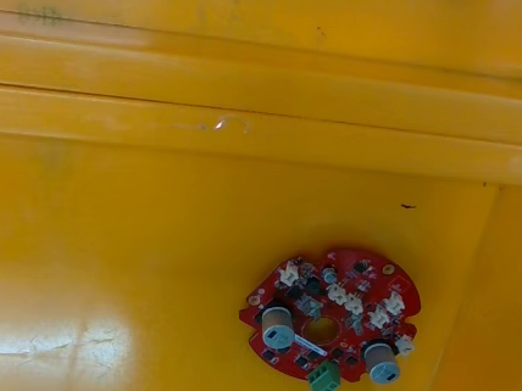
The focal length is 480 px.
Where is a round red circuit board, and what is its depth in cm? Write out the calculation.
Location: (362, 297)
Endpoints: (247, 308), (405, 319)
Size in pixels = √((405 − 247)² + (319 − 308)²) = 158 px
Physical size ≈ 8.4 cm
Distance from the camera = focal length × physical size / size in pixels = 480 × 8.4 / 158 = 25.5 cm
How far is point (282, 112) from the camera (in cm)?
15.6
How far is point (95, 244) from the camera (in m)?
0.239
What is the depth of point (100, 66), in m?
0.147
